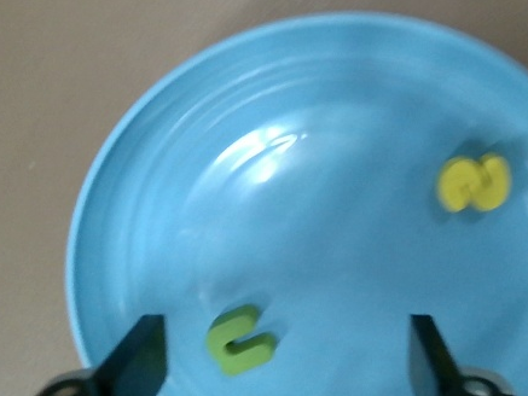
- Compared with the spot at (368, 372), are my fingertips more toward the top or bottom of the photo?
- top
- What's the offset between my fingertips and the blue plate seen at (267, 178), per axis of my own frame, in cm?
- 0.9 cm left, 5.1 cm up and 1.8 cm forward
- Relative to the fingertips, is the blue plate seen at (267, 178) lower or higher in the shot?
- higher
